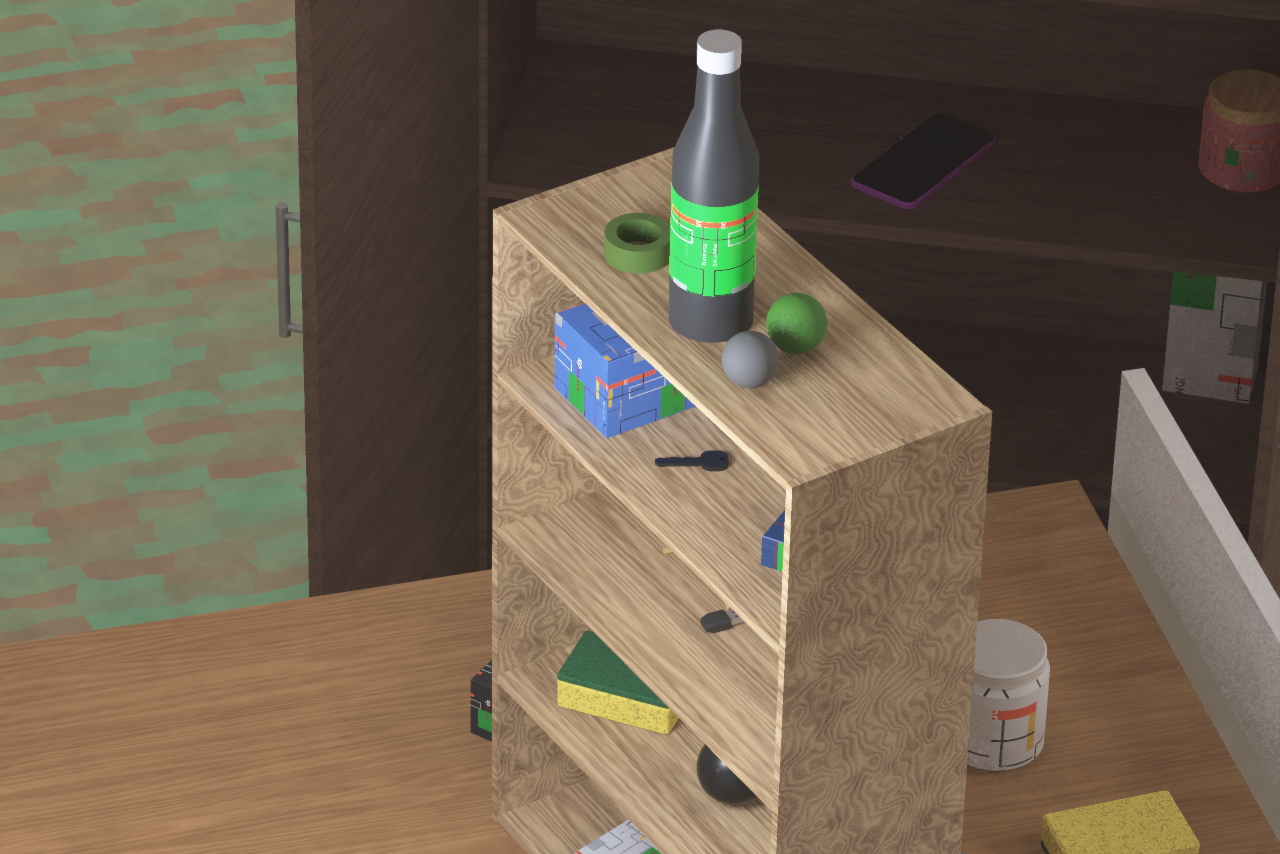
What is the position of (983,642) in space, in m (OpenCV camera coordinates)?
(0.273, 0.171, 4.255)

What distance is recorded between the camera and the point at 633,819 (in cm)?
400.3

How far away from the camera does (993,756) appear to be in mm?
4266

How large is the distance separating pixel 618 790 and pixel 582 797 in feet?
0.708

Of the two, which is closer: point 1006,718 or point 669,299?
point 669,299

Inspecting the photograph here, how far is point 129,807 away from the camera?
13.875ft

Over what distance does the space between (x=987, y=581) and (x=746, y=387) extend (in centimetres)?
82.5

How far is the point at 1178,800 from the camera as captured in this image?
4259 millimetres

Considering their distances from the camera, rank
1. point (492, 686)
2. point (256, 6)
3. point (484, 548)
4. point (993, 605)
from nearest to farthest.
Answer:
point (492, 686)
point (993, 605)
point (484, 548)
point (256, 6)

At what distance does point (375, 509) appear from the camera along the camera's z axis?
515.0 cm

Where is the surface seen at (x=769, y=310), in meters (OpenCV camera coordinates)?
(0.090, -0.081, 3.733)

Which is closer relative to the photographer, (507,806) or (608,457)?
(608,457)

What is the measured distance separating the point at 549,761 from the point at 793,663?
0.543 m

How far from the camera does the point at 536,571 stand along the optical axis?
4.011 m

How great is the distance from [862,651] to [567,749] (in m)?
0.389

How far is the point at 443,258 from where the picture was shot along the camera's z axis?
204.21 inches

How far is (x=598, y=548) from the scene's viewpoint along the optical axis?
4028 mm
